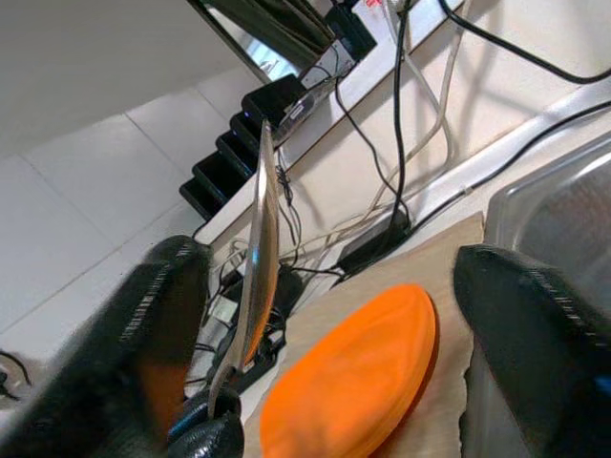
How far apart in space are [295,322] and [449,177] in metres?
0.329

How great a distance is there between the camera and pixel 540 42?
438mm

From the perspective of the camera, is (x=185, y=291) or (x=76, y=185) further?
(x=76, y=185)

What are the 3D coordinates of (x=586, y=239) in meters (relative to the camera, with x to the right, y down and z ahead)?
(0.289, 0.016, 0.390)

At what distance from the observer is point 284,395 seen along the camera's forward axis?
457 millimetres

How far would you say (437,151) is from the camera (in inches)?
21.94

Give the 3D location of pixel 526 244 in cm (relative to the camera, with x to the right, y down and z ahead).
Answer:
(22.1, 2.1, 37.9)

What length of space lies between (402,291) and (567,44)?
33.6 cm

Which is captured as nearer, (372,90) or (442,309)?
(442,309)

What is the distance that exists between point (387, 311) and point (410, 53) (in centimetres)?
32.2

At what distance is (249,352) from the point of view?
120 mm

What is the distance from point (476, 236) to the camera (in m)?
0.431

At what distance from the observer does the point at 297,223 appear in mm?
764

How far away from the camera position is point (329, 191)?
67.9 cm

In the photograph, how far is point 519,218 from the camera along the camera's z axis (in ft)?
1.327

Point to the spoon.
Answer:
(260, 239)

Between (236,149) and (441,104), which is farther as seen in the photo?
(236,149)

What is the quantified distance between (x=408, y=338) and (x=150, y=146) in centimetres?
89.0
